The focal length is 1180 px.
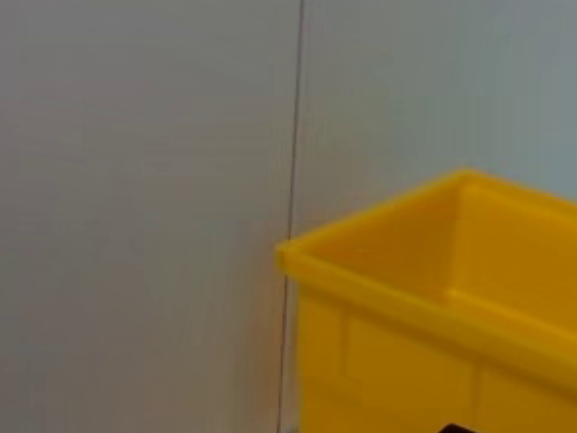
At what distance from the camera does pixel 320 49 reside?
493mm

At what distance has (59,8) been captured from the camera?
376 millimetres

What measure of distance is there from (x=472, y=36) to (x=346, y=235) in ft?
0.543

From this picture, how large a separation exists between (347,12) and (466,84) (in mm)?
127

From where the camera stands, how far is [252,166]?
476mm

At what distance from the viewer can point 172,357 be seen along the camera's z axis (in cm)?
46.6

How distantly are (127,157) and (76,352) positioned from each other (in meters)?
0.071

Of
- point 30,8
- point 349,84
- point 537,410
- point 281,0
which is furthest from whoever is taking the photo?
point 349,84

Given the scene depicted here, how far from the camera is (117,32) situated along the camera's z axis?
15.65 inches

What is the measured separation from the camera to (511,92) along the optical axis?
657 mm

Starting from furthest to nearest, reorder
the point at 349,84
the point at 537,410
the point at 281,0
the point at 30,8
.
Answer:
the point at 349,84 > the point at 281,0 > the point at 537,410 > the point at 30,8

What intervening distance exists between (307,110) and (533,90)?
23.0 cm

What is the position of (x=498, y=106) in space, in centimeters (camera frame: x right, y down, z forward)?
(11.4, -6.0, 64.7)

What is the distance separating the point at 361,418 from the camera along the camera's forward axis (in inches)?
18.64

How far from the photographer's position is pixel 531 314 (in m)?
0.545

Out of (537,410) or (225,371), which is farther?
(225,371)

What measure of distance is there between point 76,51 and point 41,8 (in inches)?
0.78

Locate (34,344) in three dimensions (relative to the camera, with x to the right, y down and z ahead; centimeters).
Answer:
(-8.5, 4.3, 40.3)

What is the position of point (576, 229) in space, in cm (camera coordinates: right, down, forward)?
(12.8, 0.5, 52.2)

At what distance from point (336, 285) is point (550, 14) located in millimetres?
291

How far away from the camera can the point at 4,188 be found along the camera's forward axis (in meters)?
0.376

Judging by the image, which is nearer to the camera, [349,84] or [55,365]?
[55,365]

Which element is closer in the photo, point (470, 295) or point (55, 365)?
point (55, 365)
